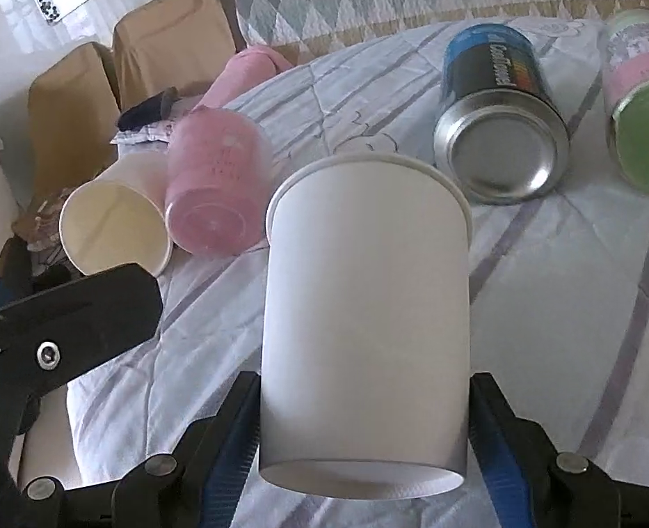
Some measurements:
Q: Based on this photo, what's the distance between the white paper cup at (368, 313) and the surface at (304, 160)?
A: ~20.2 cm
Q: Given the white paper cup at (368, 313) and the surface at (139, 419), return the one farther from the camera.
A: the surface at (139, 419)
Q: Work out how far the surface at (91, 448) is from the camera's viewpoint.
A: ~17.3 cm
